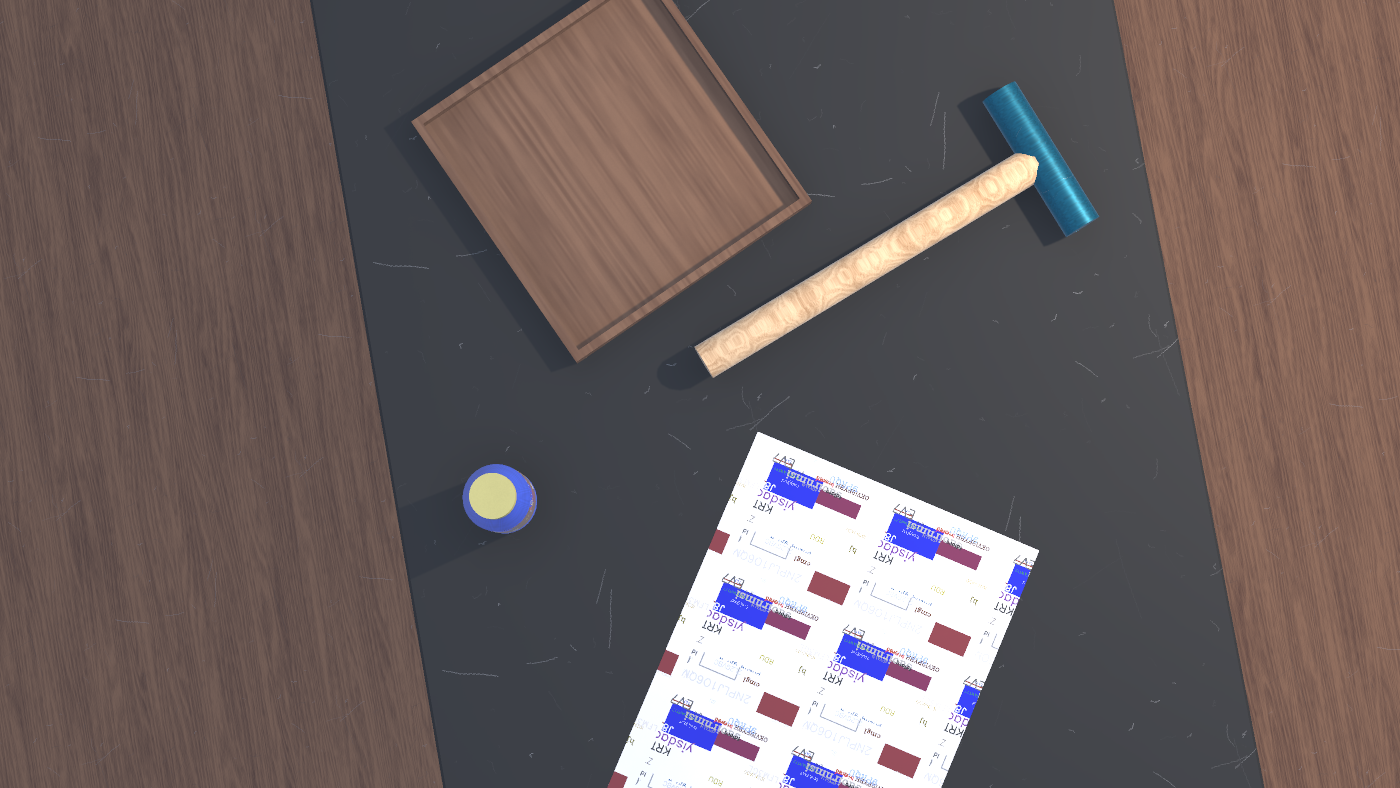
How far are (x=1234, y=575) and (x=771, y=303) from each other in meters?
0.833

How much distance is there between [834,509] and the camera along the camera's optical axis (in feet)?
6.006

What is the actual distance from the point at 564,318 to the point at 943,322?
0.860 ft

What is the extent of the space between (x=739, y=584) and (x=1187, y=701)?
0.317 metres

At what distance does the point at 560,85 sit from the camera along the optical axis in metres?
1.850

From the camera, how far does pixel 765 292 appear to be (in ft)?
6.043

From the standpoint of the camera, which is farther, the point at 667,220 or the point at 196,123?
the point at 196,123

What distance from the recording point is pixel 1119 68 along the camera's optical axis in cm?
185.3

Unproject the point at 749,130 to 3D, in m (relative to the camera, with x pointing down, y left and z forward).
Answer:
(-0.183, -0.034, 1.847)

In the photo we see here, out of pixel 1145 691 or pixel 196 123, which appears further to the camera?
pixel 196 123

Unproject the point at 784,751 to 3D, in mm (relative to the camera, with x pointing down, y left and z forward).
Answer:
(245, -58, 1819)

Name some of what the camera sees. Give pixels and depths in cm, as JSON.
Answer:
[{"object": "tray", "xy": [611, 166], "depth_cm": 184.5}]

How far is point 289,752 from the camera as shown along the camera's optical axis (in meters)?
2.473

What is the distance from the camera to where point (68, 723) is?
247.6 cm

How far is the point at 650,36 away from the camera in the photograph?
185.2 centimetres

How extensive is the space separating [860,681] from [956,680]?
0.216ft

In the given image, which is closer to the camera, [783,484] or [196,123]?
[783,484]

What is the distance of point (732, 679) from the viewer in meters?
1.823
